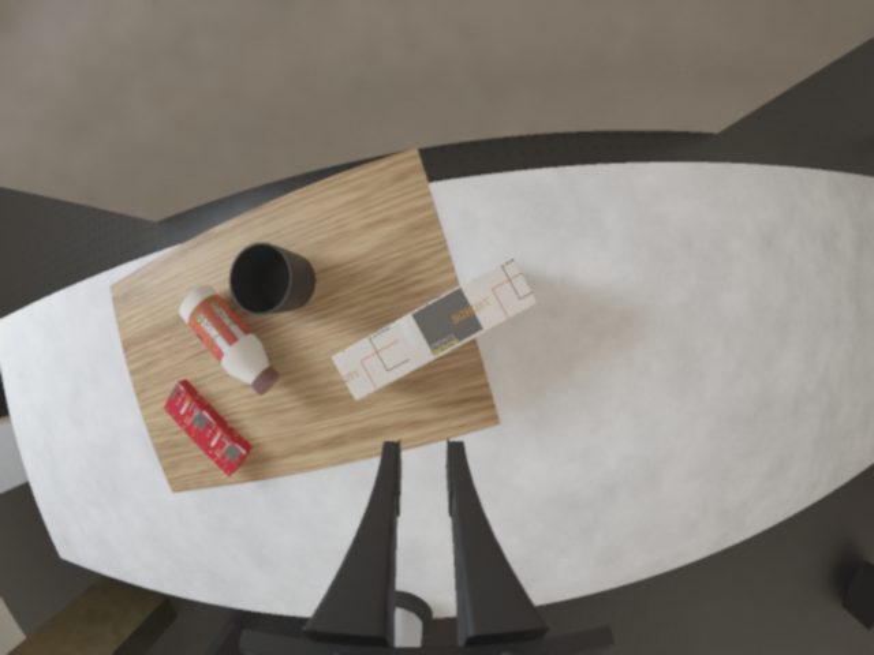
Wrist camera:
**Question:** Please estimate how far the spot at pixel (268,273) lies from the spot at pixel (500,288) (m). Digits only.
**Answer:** 0.23

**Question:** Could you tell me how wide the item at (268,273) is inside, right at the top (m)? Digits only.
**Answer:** 0.06

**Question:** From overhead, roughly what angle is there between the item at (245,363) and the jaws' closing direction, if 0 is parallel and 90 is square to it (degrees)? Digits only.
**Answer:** 44

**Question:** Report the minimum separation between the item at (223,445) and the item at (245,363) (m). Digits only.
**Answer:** 0.07

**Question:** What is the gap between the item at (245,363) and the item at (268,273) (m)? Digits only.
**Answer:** 0.03

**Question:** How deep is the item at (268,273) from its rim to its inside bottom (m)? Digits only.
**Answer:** 0.06

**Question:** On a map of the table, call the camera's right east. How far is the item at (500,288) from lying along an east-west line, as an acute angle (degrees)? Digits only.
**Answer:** 29

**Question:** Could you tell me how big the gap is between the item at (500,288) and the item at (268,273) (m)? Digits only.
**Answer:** 0.06

